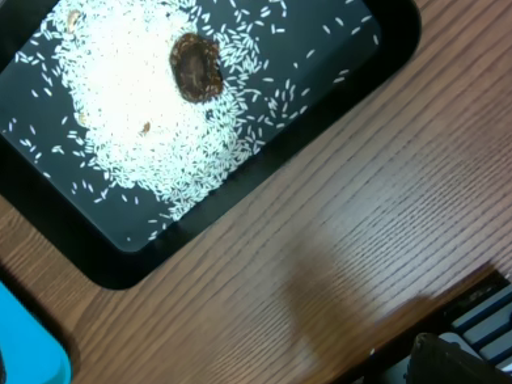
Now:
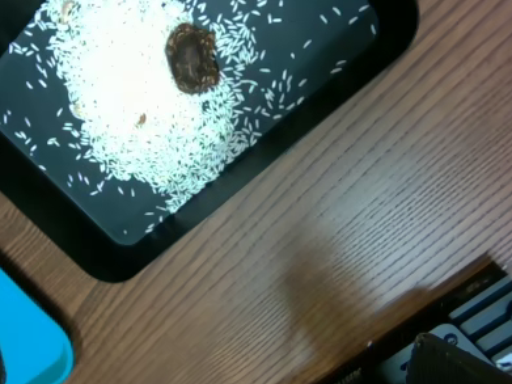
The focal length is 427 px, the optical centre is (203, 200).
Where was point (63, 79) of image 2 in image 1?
[68, 87]
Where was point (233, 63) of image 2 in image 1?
[237, 72]
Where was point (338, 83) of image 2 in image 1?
[341, 92]
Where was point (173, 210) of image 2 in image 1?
[176, 217]
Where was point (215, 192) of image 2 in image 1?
[218, 199]
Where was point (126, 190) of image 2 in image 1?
[130, 198]
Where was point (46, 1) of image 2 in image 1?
[52, 12]
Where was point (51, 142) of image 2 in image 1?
[56, 149]
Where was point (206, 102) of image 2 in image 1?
[209, 111]
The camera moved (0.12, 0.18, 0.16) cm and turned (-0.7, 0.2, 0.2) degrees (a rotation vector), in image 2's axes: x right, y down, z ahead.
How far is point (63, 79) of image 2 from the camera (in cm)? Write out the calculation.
Match in image 1: (68, 87)
Lens distortion: small
Corrected for the turn = (68, 87) rotated by (0.7, -0.2, -0.2) degrees = (66, 82)
Disparity in x = 66 - 63 = 3 px, too small to triangulate
Depth by eye ≈ 30.1 cm
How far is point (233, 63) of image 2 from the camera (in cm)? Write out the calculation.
Match in image 1: (237, 72)
Lens distortion: small
Corrected for the turn = (237, 72) rotated by (0.7, -0.2, -0.2) degrees = (235, 66)
Disparity in y = 66 - 63 = 3 px, too small to triangulate
Depth by eye ≈ 28.5 cm
